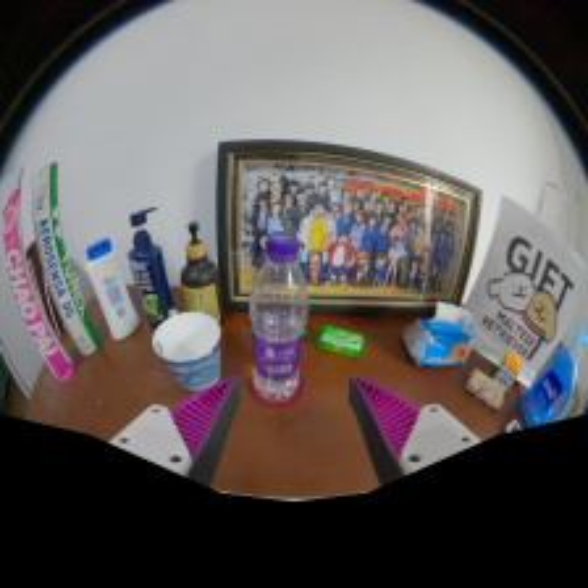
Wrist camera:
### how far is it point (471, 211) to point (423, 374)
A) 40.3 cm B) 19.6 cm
A

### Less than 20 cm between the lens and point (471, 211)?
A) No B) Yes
A

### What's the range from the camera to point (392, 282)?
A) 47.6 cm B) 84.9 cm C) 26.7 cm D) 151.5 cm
A

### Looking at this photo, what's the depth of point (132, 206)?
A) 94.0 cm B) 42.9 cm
B

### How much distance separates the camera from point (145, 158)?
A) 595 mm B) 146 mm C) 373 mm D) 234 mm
C

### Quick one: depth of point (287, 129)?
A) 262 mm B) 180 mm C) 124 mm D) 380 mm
D

